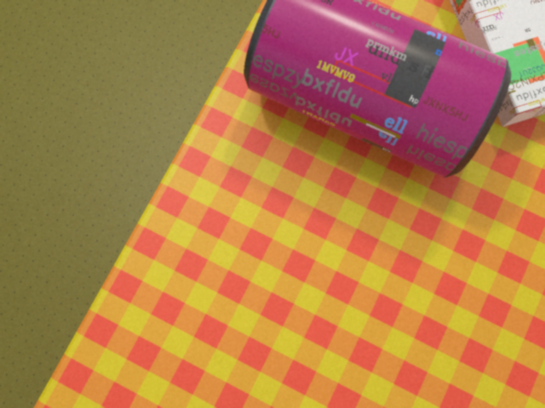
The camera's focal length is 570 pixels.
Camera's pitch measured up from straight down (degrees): 11
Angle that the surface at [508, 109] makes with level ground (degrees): 90
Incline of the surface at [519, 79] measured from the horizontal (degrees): 0
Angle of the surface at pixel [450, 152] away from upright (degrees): 31
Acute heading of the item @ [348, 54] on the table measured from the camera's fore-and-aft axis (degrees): 66
